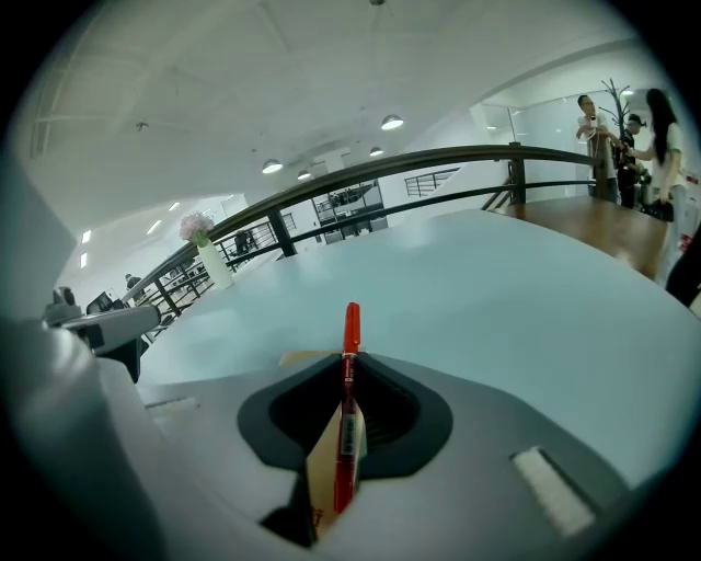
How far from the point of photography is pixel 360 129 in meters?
4.670

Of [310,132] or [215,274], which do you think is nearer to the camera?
[215,274]

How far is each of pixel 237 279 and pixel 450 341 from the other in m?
0.759

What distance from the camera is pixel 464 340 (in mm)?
149

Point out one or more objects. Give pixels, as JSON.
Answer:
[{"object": "red pen", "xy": [348, 356]}]

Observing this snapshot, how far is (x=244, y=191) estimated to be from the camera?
14.264 feet

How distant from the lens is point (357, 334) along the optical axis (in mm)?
123

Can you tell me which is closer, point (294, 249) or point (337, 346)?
point (337, 346)

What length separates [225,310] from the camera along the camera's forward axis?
388 millimetres

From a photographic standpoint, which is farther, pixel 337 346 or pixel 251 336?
pixel 251 336

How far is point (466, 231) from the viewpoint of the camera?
0.392m

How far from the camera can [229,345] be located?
250 millimetres

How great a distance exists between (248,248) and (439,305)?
5.709 meters

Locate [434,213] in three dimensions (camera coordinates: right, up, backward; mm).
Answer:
(1173, 846, -2094)

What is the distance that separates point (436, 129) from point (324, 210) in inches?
217.31

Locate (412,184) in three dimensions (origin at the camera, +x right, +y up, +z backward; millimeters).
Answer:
(2626, 3763, -6275)

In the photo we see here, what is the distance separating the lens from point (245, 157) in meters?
3.539

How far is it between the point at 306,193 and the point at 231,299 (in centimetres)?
56.0
